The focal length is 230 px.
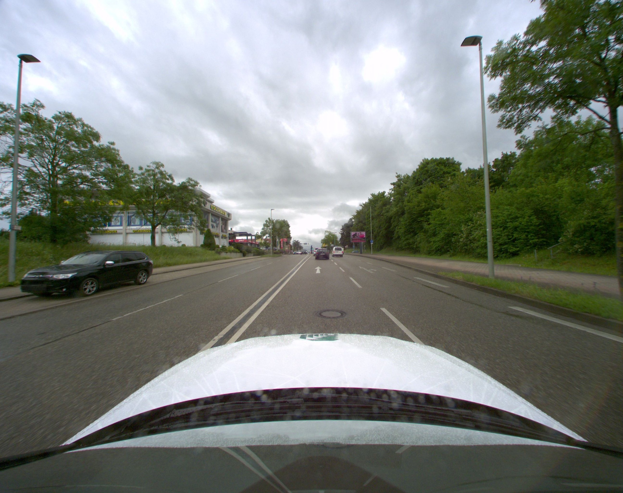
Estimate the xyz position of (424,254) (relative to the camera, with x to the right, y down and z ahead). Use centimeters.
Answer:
(1346, 114, 2894)

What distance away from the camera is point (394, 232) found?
48.1m

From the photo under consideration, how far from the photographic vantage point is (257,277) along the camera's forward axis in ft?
40.9

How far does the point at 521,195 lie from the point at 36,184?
33878 mm

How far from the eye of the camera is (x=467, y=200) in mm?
22946

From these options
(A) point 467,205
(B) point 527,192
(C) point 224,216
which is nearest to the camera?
(B) point 527,192

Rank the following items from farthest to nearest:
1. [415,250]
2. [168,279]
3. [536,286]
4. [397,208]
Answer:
[397,208] → [415,250] → [168,279] → [536,286]

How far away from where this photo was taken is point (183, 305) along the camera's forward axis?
22.0 ft

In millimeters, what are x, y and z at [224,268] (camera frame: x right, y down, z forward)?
(-8113, 2027, 20710)

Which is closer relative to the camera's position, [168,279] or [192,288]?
[192,288]

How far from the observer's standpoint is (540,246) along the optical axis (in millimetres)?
16346

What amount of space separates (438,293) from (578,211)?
1183 cm

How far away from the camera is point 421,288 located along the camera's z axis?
28.7 ft

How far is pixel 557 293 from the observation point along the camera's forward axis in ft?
19.9

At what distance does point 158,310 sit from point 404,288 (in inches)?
314

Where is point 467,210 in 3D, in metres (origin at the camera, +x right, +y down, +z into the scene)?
(15.04, -3.33, 23.10)

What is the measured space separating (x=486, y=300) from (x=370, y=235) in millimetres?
61111

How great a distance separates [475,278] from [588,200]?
9.70 m

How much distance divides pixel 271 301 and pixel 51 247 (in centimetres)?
1956

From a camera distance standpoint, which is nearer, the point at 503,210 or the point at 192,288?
the point at 192,288

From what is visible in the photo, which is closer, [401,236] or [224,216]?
[401,236]

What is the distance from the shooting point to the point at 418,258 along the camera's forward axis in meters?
25.5

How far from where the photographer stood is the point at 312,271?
14.7 m
